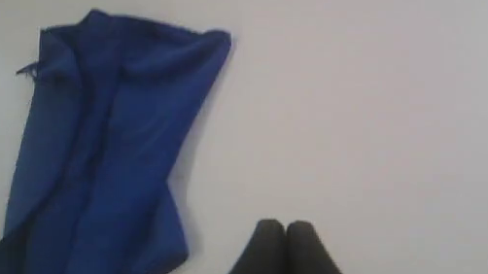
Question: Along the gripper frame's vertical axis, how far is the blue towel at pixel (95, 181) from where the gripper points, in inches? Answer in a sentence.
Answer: The TCP, moving up or down in the gripper's own frame to center on the blue towel at pixel (95, 181), needs to go 4 in down.

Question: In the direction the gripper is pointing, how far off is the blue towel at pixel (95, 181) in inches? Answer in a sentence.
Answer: The axial distance from the jaws to the blue towel at pixel (95, 181) is 10 in.

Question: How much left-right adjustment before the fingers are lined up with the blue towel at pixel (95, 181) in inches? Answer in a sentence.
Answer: The off-center distance of the blue towel at pixel (95, 181) from the gripper centerline is 6 in left.

